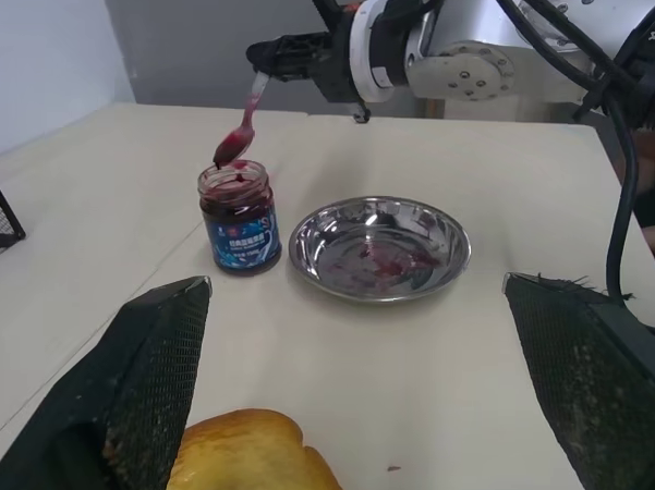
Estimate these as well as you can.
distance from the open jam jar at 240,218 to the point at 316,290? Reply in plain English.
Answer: Straight line: 7.8 centimeters.
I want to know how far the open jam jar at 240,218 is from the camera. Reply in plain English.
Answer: I'd say 31.2 centimeters.
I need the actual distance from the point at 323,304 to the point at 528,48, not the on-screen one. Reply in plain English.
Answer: Somewhere around 20.2 centimeters.
